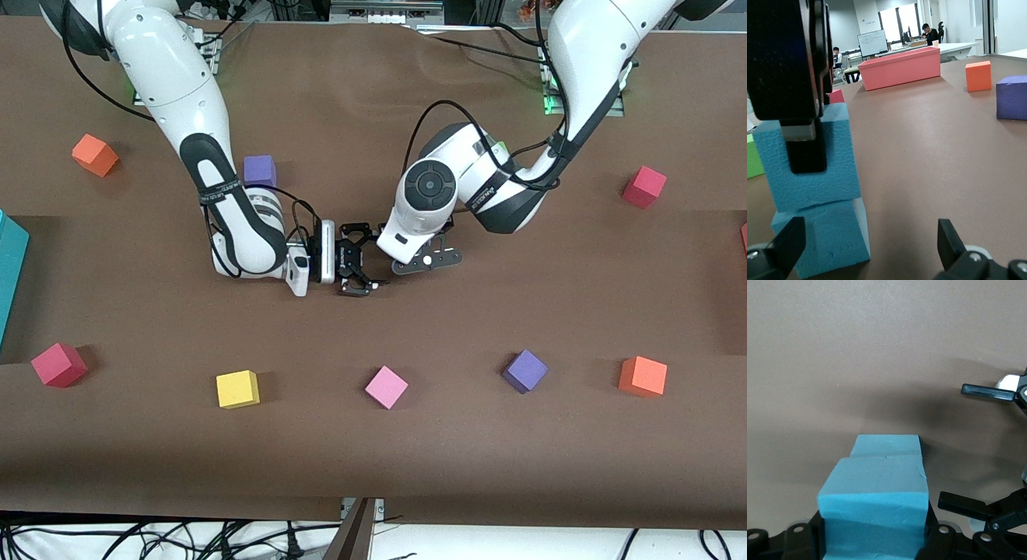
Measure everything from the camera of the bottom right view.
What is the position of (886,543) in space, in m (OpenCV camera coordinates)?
(0.000, 0.074, 0.135)

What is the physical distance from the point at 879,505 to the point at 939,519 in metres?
0.169

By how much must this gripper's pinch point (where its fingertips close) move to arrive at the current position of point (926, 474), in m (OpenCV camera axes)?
(0.050, -0.003, 0.086)

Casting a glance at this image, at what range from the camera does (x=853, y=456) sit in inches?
7.53

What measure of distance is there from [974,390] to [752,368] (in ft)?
0.681

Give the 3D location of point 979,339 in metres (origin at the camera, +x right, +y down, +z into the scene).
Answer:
(0.085, -0.074, 0.205)

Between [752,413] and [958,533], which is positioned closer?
[958,533]

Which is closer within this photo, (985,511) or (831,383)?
(985,511)

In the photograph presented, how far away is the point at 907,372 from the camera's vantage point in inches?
8.58

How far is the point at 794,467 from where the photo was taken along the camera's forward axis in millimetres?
256

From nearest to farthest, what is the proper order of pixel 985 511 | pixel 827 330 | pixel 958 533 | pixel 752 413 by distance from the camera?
pixel 958 533 < pixel 985 511 < pixel 827 330 < pixel 752 413

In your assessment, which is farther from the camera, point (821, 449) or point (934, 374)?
point (821, 449)

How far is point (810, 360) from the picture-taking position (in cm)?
21.9

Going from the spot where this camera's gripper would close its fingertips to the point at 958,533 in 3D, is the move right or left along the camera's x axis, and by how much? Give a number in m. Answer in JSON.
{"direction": "right", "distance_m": 0.045}

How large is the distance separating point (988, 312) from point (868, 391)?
131 mm

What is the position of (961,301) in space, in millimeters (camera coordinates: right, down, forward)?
(66, -104, 197)

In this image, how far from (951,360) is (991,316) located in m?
0.050

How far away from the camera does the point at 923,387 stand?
0.726ft

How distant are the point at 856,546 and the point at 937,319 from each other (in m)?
0.191

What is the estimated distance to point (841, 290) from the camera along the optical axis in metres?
0.199

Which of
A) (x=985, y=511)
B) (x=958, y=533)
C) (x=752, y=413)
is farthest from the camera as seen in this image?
(x=752, y=413)

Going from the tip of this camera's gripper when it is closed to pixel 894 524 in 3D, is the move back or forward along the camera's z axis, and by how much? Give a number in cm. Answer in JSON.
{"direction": "back", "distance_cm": 3.2}

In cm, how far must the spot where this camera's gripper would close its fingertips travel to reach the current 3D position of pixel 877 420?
9.5

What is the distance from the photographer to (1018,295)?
0.634ft

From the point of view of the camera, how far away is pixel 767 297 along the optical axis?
0.203m

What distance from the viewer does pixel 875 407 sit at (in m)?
0.230

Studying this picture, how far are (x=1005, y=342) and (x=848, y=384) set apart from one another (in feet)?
0.501
